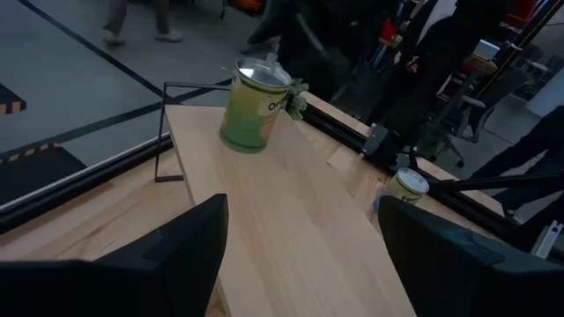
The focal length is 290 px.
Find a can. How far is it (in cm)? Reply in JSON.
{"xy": [261, 84], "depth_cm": 31.1}
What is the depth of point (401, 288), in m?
0.291
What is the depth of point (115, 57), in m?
2.366
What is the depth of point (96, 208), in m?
0.396
